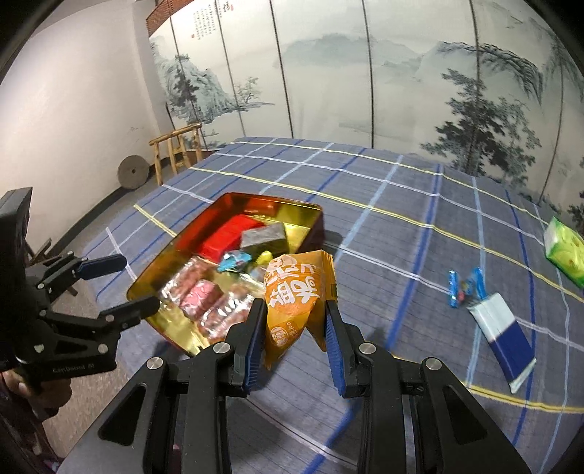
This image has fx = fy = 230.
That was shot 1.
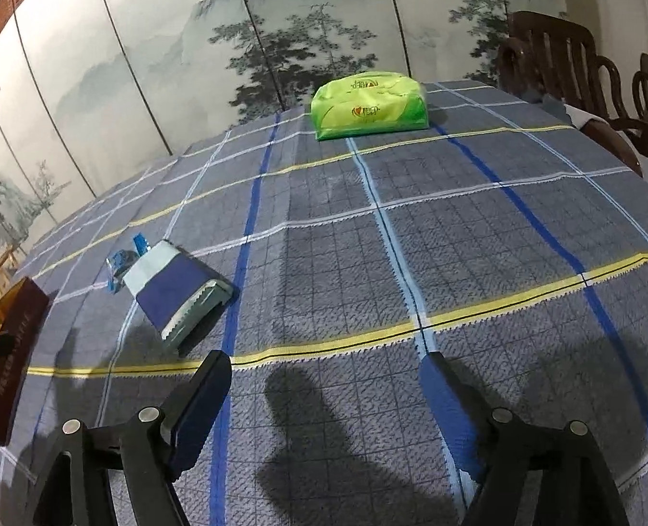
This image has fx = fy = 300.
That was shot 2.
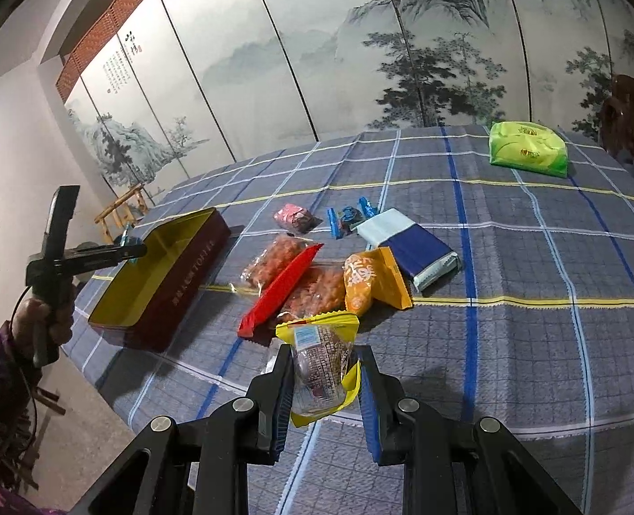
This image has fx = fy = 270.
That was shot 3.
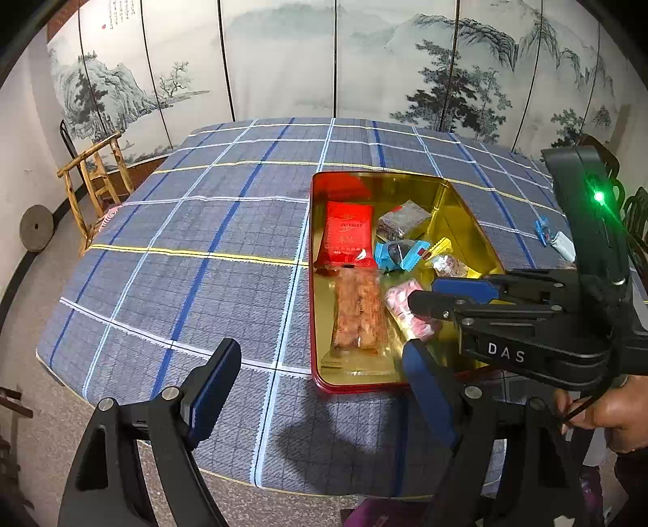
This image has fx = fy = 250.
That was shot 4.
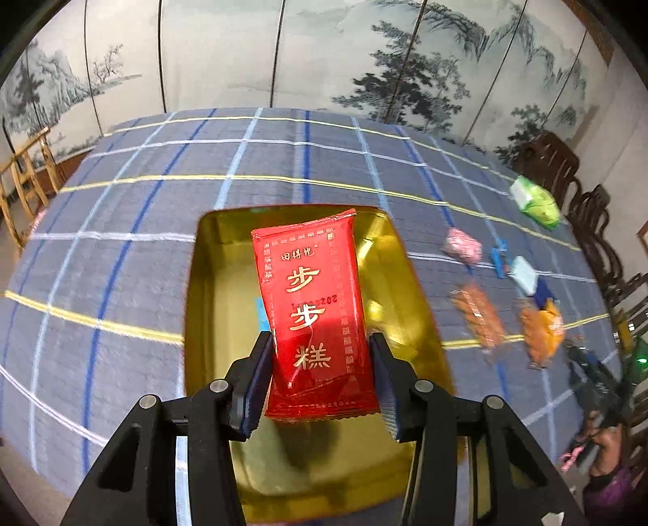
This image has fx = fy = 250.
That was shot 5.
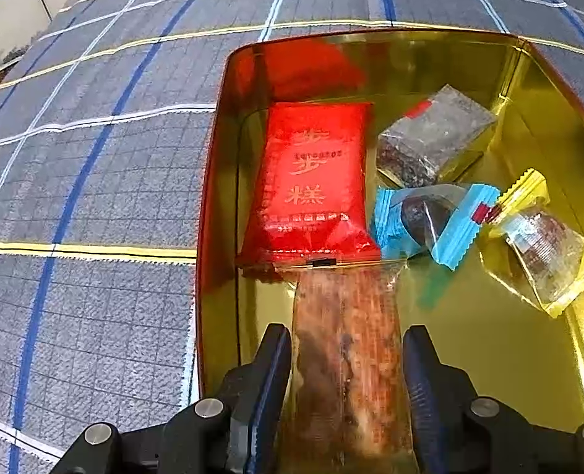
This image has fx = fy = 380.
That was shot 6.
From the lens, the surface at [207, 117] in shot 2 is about ninety-five centimetres away.
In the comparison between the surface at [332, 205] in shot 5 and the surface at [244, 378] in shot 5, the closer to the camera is the surface at [244, 378] in shot 5.
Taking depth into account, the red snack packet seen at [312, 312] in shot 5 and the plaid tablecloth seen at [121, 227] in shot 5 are twenty-eight centimetres apart.
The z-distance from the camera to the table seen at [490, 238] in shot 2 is seventeen centimetres.
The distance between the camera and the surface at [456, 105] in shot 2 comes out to thirty-five centimetres.
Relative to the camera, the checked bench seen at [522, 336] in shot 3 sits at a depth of sixteen centimetres.
